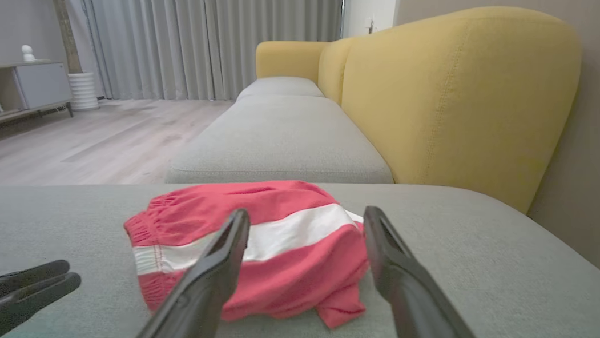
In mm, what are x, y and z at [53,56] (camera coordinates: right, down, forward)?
(-2450, -1117, 2832)

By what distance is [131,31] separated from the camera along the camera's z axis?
3361 mm

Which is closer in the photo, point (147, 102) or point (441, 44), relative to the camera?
point (441, 44)

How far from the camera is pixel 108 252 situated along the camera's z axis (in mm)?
287

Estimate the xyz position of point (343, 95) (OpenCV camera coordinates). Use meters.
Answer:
(0.240, -0.400, 1.577)

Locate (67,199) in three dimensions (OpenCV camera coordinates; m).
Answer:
(-0.345, 0.044, 0.409)

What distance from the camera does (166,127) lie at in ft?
7.570

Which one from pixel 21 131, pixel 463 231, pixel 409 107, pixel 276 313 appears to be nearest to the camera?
pixel 276 313

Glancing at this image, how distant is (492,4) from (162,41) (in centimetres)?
349.1

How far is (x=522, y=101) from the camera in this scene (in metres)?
0.553

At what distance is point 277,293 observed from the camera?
196 mm

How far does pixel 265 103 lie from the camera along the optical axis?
1.250 metres

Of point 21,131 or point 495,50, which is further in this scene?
point 21,131

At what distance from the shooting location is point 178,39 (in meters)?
3.407

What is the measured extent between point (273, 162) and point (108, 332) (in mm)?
491

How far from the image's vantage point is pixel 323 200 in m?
0.272

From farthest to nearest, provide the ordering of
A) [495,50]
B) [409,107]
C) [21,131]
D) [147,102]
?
[147,102], [21,131], [409,107], [495,50]

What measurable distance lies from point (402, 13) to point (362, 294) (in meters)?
1.771

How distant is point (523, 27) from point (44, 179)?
6.172ft

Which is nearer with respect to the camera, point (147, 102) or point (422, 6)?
point (422, 6)

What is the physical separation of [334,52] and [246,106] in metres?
0.948

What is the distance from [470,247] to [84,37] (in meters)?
4.260

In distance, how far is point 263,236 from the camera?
0.227 metres
